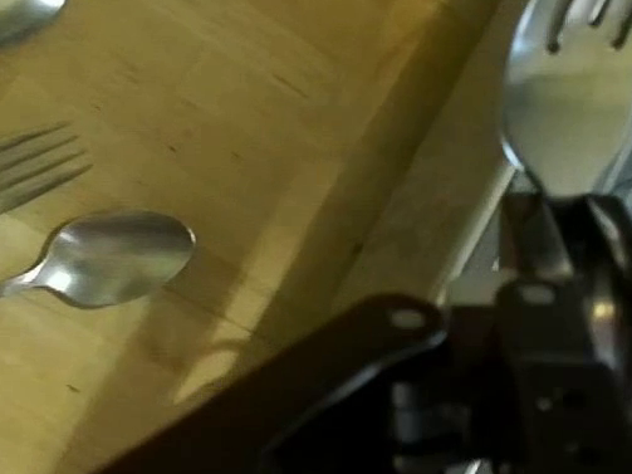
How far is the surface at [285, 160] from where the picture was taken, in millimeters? 376 mm.
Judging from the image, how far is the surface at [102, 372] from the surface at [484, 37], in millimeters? 198 mm.
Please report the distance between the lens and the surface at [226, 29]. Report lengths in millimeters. 362 mm.
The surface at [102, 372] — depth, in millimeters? 366 mm.
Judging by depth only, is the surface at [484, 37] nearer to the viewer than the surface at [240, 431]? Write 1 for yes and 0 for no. 0
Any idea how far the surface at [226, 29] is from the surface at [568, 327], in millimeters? 270 mm.
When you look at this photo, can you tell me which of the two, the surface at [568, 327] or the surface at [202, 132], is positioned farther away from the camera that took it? The surface at [202, 132].
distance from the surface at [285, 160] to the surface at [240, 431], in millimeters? 280 mm.
